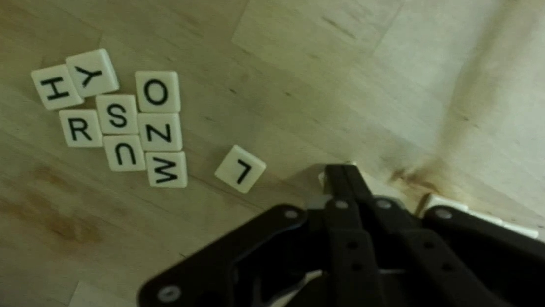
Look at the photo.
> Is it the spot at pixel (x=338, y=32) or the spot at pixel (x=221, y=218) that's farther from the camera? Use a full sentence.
Of the spot at pixel (x=338, y=32) and the spot at pixel (x=221, y=218), the one sitting further away is the spot at pixel (x=221, y=218).
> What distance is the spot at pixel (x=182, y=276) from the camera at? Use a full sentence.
The estimated depth of the spot at pixel (x=182, y=276) from the camera is 9.1 centimeters.
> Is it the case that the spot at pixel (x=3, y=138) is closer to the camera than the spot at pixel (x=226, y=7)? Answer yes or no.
No
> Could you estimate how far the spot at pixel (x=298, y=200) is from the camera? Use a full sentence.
The image puts the spot at pixel (x=298, y=200) at a depth of 18.1 centimeters.
